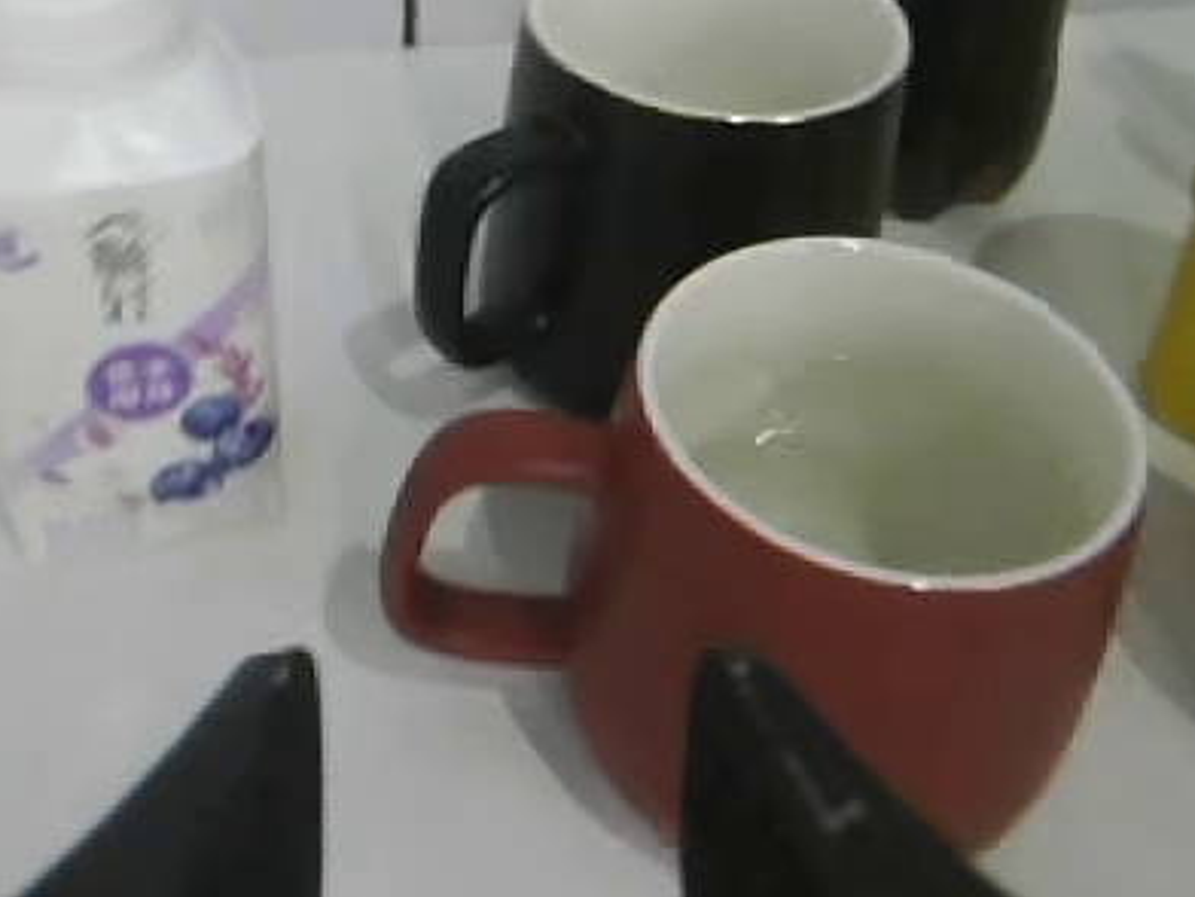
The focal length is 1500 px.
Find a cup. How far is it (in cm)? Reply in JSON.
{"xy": [818, 575], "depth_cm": 20.6}
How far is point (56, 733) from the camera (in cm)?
27.5
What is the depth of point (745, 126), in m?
0.285
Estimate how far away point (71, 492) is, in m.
0.289
